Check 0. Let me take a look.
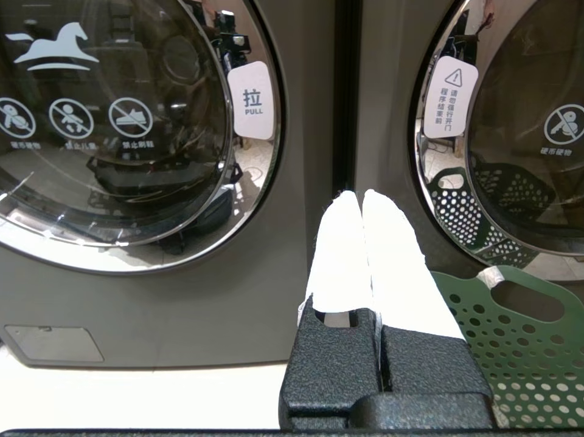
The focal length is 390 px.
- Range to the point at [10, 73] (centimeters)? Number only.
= 51.7
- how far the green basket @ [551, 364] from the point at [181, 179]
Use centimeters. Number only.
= 63.3
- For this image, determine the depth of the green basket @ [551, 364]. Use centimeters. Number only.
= 58.9
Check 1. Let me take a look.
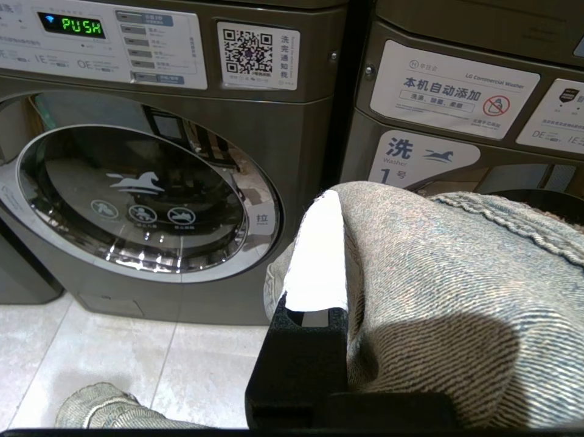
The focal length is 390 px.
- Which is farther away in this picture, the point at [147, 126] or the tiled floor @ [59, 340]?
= tiled floor @ [59, 340]
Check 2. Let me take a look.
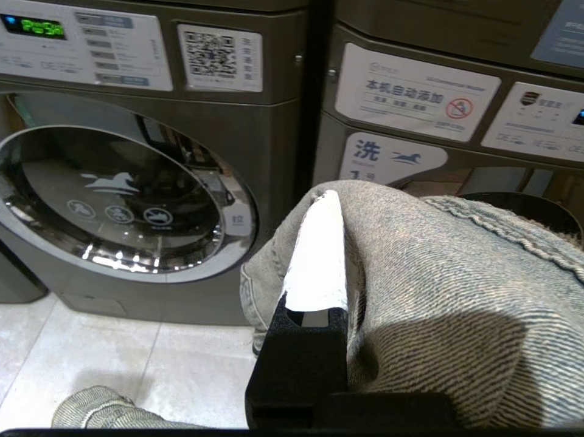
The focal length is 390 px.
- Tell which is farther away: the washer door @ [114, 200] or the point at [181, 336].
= point at [181, 336]
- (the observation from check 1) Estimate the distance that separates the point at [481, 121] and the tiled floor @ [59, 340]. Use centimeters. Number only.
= 126.1
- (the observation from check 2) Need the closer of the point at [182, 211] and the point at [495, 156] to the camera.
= point at [495, 156]
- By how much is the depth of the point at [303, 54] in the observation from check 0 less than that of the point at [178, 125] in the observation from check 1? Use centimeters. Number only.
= 14.1
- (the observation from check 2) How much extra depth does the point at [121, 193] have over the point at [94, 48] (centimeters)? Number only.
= 26.4
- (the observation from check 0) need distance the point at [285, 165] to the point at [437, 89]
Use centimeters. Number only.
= 22.6
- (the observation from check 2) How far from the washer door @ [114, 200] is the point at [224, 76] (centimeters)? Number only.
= 39.1
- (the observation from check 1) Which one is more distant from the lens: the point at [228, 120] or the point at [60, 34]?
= point at [228, 120]
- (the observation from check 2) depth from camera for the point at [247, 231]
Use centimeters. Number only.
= 83.7
